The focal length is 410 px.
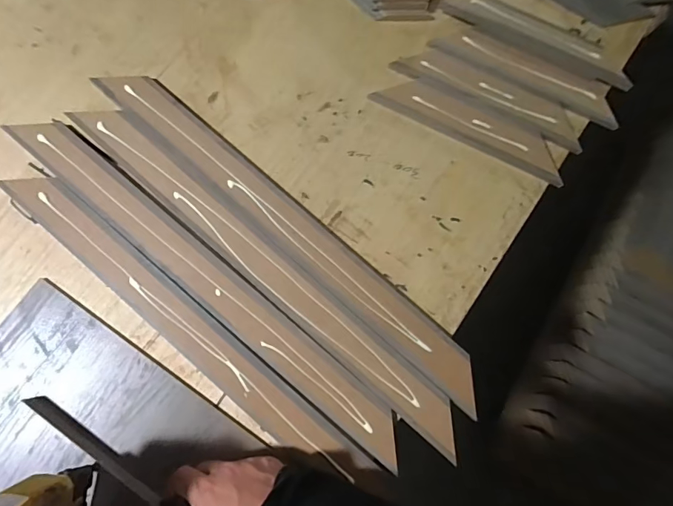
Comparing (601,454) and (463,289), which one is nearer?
(463,289)

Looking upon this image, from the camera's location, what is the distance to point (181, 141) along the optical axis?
435 mm

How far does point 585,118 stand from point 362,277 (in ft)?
0.999

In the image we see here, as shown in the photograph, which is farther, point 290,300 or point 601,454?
point 601,454

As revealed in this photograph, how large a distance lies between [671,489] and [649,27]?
1.134 m

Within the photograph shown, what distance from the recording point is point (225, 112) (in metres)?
0.455

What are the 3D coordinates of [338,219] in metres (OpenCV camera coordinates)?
(0.002, -0.035, 0.441)

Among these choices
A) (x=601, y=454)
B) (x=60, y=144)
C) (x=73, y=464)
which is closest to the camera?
(x=73, y=464)

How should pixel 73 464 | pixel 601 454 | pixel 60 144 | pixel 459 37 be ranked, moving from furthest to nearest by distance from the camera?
pixel 601 454
pixel 459 37
pixel 60 144
pixel 73 464

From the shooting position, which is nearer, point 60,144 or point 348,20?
point 60,144

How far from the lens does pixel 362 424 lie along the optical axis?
1.298 ft

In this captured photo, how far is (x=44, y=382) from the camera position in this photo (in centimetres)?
38.4

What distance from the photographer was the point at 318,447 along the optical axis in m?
0.386

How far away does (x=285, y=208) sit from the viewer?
1.414 ft

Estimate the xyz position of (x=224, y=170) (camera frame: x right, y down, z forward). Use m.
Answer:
(-0.117, -0.086, 0.432)

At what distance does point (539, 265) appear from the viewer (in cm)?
110.4

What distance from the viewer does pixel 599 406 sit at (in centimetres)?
102.1

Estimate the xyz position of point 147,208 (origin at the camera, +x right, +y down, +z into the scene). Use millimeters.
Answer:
(-193, -45, 420)

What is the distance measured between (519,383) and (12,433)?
1.074m

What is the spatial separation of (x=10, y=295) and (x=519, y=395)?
1.107 metres

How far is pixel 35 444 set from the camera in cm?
35.9

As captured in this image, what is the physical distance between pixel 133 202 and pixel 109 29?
8.10 inches

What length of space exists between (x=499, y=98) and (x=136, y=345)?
1.520 ft
